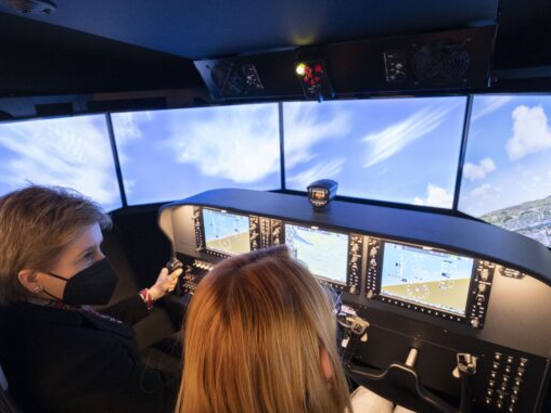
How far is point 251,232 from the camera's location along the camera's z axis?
65.7 inches

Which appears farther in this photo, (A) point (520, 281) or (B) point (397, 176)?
(B) point (397, 176)

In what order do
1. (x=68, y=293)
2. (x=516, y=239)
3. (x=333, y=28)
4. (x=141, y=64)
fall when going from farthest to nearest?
(x=141, y=64) → (x=333, y=28) → (x=516, y=239) → (x=68, y=293)

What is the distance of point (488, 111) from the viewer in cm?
183

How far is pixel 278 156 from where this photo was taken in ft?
9.17

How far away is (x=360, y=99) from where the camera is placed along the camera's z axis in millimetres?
2332

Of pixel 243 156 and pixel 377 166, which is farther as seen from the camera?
pixel 243 156

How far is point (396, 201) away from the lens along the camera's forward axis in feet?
7.77

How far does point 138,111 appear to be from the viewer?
98.4 inches

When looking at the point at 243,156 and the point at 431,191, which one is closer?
the point at 431,191

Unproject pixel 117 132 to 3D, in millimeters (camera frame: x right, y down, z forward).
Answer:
(-1266, -590, 2481)

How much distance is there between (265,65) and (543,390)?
237 centimetres

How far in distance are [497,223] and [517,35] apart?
3.31 ft

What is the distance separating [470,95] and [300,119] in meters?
1.17

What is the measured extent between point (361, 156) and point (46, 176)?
224cm

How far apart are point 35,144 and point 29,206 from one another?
1.50 m

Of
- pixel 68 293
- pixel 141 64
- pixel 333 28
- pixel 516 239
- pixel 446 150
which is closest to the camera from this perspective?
pixel 68 293

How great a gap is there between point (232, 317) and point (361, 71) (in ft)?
6.88

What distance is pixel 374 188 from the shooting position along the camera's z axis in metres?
2.44

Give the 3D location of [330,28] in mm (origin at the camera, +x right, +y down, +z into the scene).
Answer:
(297, -975, 1753)

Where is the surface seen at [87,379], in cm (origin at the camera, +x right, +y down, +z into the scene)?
(-49, 45, 80)

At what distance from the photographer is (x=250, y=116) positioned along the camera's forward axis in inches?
107

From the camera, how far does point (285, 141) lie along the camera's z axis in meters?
2.74
